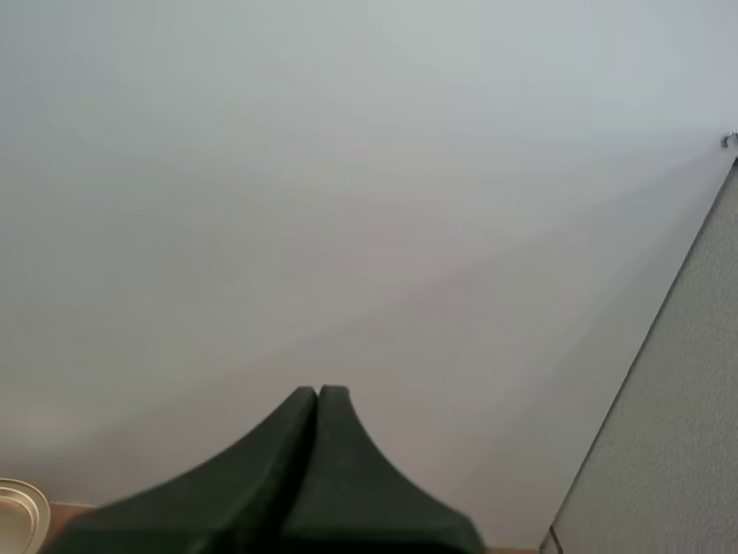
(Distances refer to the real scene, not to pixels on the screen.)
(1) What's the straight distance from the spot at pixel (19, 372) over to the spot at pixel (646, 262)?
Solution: Roughly 73.6 centimeters.
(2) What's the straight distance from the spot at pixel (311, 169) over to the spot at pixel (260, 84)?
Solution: Roughly 8.7 centimeters.
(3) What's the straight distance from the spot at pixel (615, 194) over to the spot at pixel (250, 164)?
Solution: Roughly 36.7 centimeters.
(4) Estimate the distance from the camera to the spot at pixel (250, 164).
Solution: Maybe 43.0 centimeters.
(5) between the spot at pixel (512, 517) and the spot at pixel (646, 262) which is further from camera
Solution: The farther one is the spot at pixel (512, 517).
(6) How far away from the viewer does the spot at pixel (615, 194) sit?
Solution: Roughly 45.5 centimeters.
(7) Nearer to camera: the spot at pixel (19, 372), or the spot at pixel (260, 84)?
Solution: The spot at pixel (260, 84) is nearer the lens.
